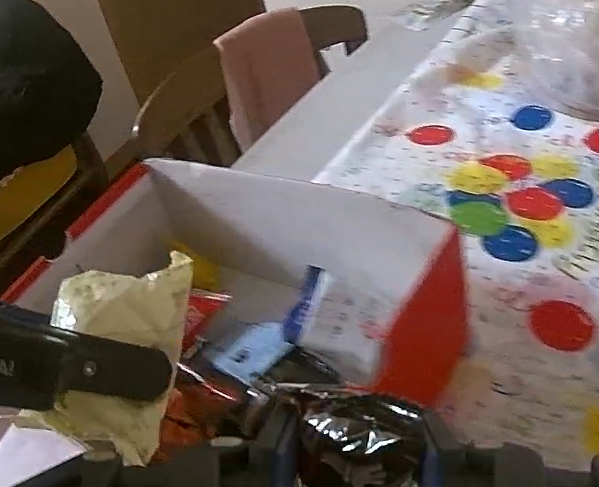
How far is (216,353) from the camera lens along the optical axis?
388 millimetres

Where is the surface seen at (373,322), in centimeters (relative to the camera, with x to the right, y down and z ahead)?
(4.7, 5.1, 37.2)

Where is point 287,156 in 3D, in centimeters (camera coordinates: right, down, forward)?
(-1.3, -9.0, 60.5)

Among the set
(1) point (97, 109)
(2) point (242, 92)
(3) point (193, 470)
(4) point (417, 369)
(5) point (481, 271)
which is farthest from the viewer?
(1) point (97, 109)

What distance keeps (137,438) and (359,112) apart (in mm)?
496

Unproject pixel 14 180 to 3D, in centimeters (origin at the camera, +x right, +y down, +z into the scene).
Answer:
(-90.9, -20.8, 169.1)

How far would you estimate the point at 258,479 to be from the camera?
0.307ft

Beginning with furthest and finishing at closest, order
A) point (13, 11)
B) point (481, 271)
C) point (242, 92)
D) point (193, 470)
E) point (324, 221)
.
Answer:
point (13, 11) → point (242, 92) → point (481, 271) → point (324, 221) → point (193, 470)

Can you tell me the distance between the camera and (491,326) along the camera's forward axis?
0.378 m

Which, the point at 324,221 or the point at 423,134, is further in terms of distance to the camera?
the point at 423,134

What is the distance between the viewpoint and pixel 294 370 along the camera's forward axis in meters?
0.345

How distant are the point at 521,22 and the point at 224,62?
450 mm

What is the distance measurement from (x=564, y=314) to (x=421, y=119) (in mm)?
291

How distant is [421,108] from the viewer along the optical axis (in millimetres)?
603

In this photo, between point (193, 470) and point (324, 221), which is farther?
point (324, 221)

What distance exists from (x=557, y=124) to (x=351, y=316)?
0.316m

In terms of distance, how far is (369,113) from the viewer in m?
0.631

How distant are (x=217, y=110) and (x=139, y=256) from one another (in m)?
0.450

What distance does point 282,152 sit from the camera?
24.05 inches

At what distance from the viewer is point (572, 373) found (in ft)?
1.088

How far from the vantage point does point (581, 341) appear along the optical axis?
1.139ft

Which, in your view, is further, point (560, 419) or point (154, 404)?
point (560, 419)

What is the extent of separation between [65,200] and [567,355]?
1.850 metres
